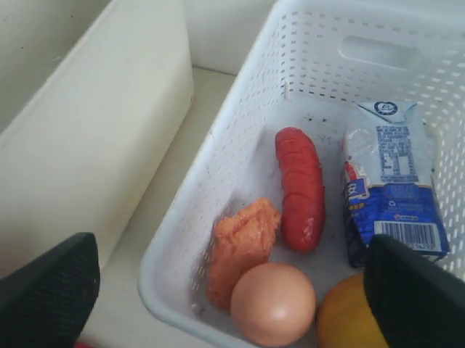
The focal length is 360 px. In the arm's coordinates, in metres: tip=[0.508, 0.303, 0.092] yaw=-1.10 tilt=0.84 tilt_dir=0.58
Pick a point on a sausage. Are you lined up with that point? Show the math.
Sausage: at (304, 212)
Where the gripper would land if it went straight down: (246, 289)
Error right in the image ≈ 0.035 m
Error up in the image ≈ 0.048 m
Image right, in the arm's axes = (cos(yaw), sin(yaw)) = (cos(-1.10), sin(-1.10)) = (0.454, -0.891)
Image up, in the arm's axes = (-sin(yaw), cos(yaw)) = (0.891, 0.454)
Move = error right * image right + error up * image up = 0.035 * (0.454, -0.891) + 0.048 * (0.891, 0.454) = (0.059, -0.009) m
New position = tip + move = (0.508, 0.303) + (0.059, -0.009) = (0.567, 0.294) m
Length of the move = sqrt(0.059^2 + (-0.009)^2) = 0.060 m
Lined up (within 0.02 m)? 0.060 >= 0.02, so no
